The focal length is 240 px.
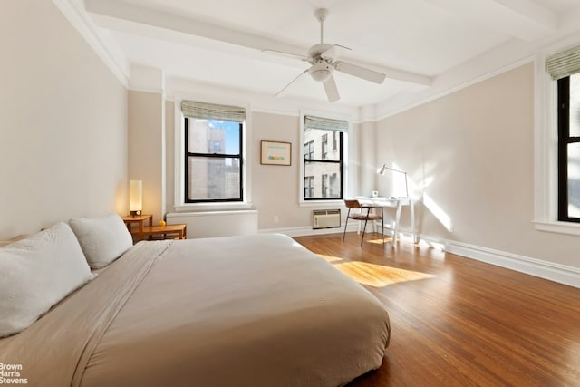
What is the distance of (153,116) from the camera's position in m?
3.37

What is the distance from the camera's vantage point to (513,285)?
2.31 meters

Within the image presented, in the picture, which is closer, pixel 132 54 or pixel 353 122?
pixel 132 54

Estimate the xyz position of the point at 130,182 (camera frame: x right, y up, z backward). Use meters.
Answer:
(-2.07, 0.14, -3.09)

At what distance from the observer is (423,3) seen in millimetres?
2148

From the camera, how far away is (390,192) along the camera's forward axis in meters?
4.57

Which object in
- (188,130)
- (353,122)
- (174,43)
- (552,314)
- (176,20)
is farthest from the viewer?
(353,122)

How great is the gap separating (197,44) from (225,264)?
7.73ft

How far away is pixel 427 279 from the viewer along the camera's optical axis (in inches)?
97.1

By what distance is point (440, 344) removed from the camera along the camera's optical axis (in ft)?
4.80

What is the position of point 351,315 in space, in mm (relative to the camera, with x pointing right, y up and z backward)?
(275, -550, -1066)

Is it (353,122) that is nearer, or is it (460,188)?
(460,188)

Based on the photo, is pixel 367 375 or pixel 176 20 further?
pixel 176 20

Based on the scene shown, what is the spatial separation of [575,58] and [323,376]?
353cm

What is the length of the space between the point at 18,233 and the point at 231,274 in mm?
1315

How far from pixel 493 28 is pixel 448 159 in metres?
1.61

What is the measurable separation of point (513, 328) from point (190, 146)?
429cm

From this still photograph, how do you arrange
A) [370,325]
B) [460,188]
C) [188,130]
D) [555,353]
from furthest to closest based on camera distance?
[188,130], [460,188], [555,353], [370,325]

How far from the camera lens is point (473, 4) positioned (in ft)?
6.55

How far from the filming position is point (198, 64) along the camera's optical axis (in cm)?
324

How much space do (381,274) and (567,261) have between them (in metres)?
1.76

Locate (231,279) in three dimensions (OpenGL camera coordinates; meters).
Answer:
(-0.33, -0.48, -1.32)

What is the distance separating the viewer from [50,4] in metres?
1.68
